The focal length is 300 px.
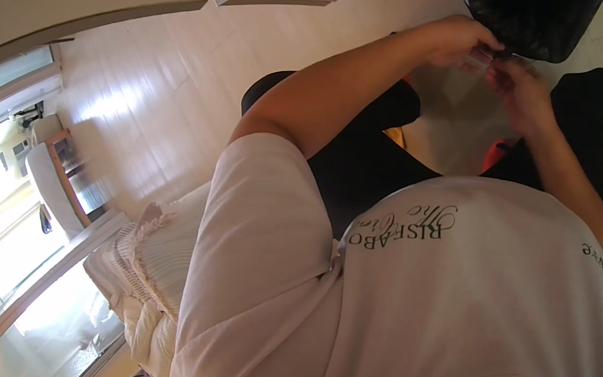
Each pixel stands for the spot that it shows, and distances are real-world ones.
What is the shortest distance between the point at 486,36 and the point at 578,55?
1.515ft

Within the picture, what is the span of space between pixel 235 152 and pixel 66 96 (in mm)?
2655

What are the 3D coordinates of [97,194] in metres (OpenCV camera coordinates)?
(-2.043, 0.094, 2.435)

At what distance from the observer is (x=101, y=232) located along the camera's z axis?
186.9 centimetres

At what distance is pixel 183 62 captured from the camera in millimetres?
1005

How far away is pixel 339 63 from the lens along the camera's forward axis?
28.7 centimetres

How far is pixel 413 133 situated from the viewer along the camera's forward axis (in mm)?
737

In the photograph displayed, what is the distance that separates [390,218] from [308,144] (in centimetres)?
13.5

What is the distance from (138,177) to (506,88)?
1.921 metres

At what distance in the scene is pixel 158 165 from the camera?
147.7cm

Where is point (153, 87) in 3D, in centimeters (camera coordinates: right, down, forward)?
(-67.9, -43.3, 115.9)

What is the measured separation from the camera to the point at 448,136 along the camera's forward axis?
682 millimetres

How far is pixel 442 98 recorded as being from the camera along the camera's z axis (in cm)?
64.3

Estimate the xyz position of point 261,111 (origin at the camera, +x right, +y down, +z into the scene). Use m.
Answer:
(-0.042, -0.078, 0.293)

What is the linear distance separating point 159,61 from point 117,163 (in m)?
1.082

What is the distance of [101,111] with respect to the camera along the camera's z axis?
1.563 meters

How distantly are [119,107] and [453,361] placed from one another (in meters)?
1.776

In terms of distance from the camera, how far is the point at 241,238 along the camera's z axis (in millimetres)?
184
